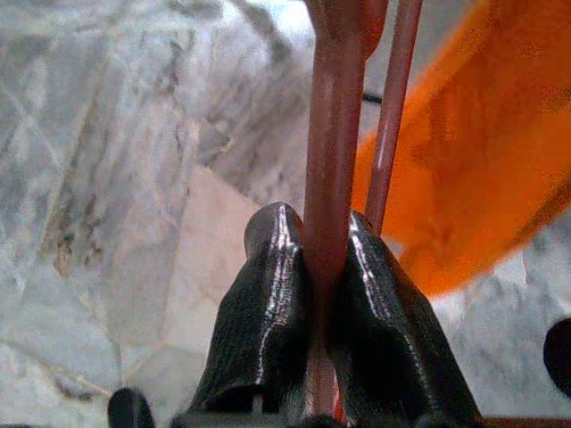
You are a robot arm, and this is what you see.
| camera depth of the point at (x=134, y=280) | 73.1 centimeters. |
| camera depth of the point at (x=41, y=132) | 90.0 centimeters. |
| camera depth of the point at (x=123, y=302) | 71.4 centimeters. |
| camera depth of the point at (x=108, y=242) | 76.8 centimeters. |
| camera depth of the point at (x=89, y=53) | 100.3 centimeters. |
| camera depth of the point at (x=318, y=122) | 6.2 centimeters. |
